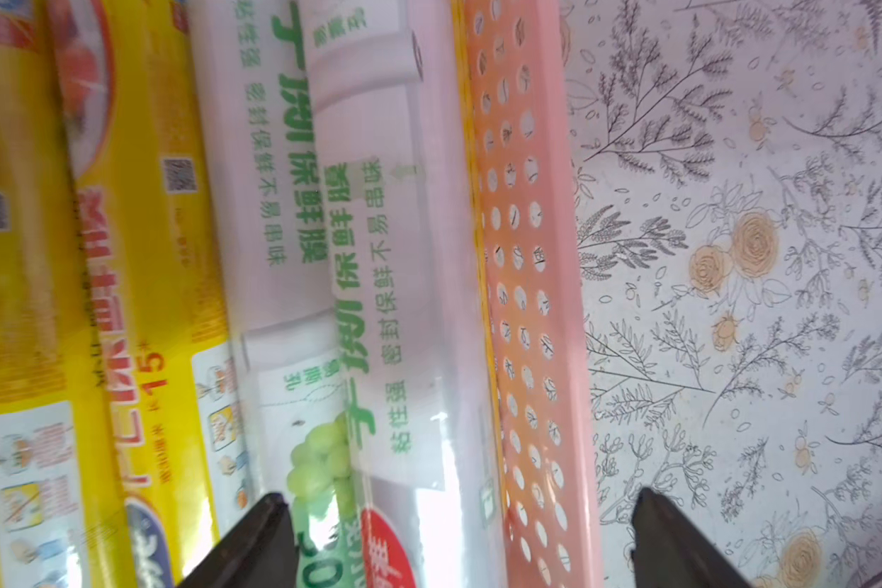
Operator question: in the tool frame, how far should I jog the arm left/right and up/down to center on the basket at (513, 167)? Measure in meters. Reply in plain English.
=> The in-plane displacement from the gripper axis to the basket at (513, 167) amounts to 0.016 meters to the right and 0.029 meters up.
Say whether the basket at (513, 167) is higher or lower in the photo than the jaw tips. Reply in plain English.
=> The basket at (513, 167) is higher in the photo.
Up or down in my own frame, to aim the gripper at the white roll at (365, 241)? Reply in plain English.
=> In the gripper's own frame, the vertical direction toward the white roll at (365, 241) is up.
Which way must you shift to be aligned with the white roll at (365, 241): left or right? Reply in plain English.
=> To line up with the white roll at (365, 241), the gripper must shift left.
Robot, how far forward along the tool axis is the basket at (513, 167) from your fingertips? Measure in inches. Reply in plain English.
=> The fingertips would draw even with the basket at (513, 167) after a forward move of 4.3 inches.
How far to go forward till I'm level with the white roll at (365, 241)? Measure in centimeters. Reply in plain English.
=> The axial distance from the jaws to the white roll at (365, 241) is 6.9 centimeters.
